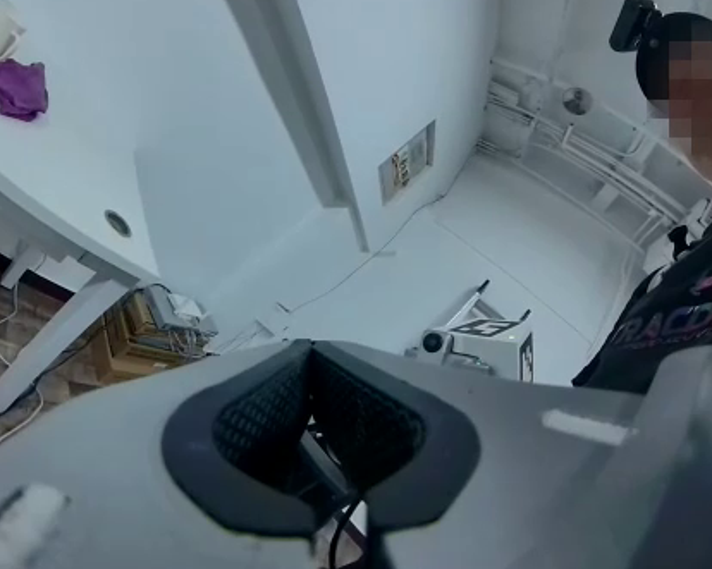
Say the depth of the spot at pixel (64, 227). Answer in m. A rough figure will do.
0.21 m

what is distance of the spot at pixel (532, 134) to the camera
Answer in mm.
1774 mm

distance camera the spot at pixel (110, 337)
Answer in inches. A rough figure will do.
32 in

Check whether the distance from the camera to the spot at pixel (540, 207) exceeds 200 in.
nope

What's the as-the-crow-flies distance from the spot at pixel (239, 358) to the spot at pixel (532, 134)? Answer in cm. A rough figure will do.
257 cm

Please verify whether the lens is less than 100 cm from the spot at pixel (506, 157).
nope

